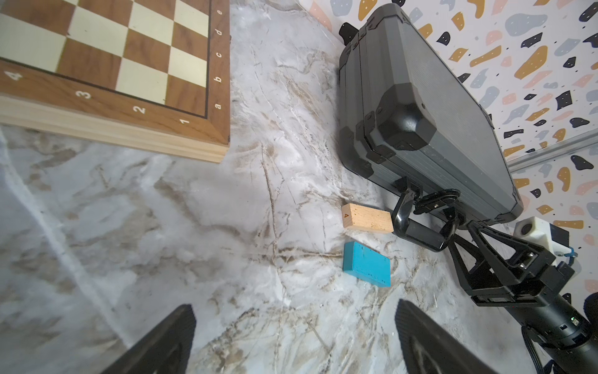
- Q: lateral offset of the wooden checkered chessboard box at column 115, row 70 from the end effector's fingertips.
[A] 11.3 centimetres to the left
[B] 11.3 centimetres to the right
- A
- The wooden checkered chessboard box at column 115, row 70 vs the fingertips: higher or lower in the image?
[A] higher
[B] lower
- A
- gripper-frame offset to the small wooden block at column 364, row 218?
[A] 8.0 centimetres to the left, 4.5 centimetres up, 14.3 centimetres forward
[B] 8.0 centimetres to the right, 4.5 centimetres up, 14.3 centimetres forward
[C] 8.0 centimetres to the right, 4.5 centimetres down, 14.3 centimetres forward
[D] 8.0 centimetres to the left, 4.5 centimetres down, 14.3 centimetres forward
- C
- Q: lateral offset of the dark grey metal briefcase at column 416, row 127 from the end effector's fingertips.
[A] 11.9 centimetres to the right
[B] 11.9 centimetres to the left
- A
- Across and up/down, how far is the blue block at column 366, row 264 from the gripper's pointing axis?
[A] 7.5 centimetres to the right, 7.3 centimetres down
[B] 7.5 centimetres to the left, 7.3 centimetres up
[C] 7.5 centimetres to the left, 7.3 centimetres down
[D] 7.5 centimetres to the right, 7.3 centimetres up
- A
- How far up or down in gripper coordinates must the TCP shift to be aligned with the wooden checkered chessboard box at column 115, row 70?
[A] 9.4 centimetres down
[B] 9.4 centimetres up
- B
